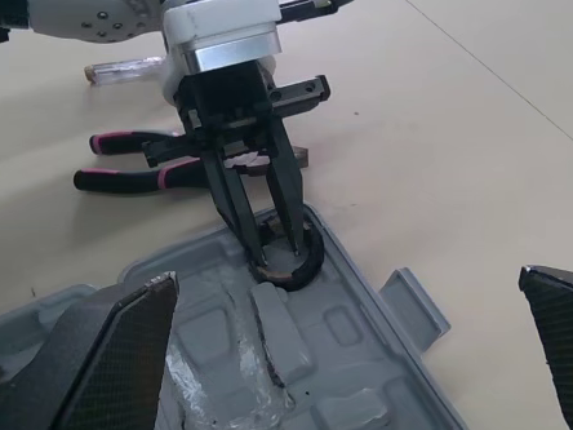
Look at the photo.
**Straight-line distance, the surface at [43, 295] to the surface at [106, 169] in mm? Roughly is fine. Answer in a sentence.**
They're about 104 mm apart.

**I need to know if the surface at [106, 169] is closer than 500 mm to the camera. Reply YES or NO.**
YES

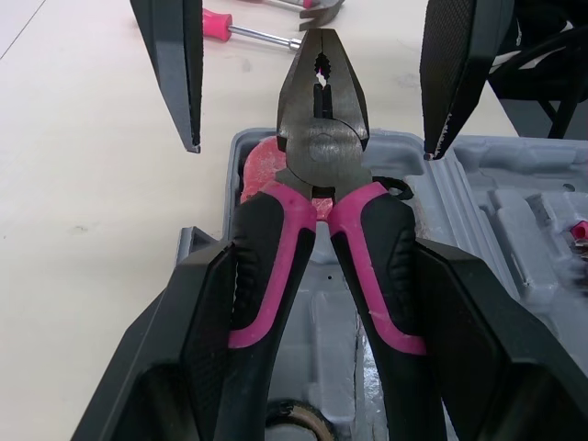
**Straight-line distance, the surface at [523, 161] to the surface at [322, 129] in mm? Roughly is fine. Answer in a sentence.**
They're about 184 mm apart.

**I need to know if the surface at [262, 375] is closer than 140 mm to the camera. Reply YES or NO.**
YES

